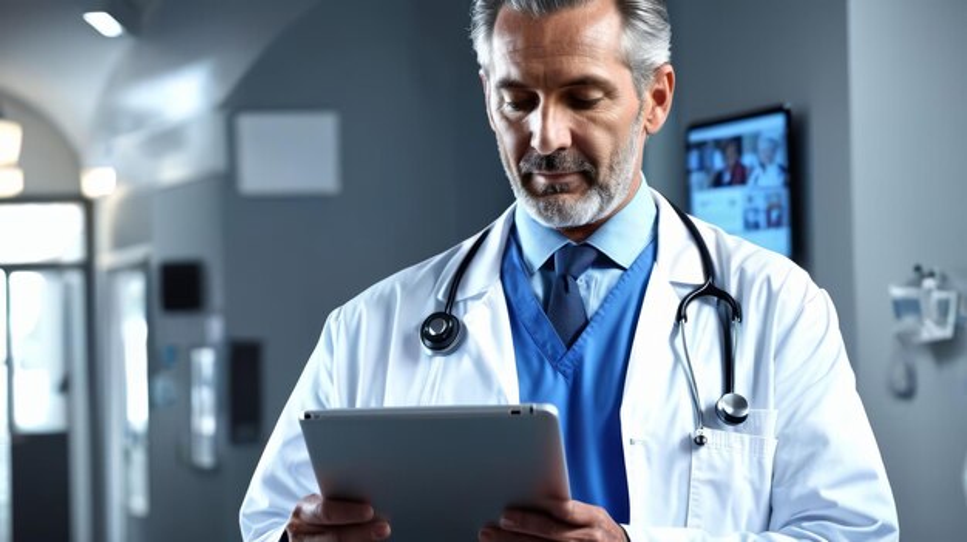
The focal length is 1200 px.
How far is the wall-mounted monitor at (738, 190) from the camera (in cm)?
284.8
